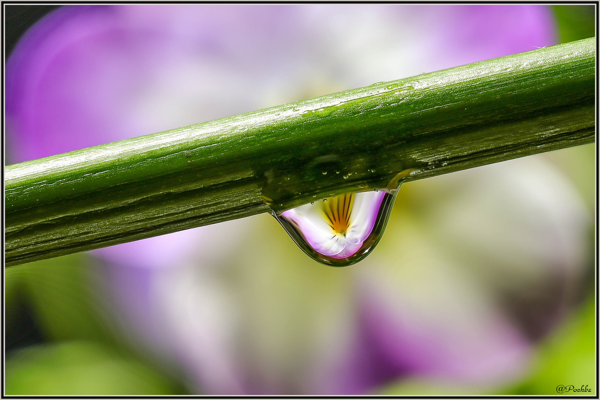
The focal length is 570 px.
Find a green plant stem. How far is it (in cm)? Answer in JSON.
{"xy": [303, 151], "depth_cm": 1.6}
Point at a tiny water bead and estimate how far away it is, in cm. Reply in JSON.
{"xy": [340, 225], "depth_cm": 2.1}
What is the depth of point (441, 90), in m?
0.02
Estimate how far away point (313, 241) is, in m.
0.02
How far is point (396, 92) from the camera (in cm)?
1.6
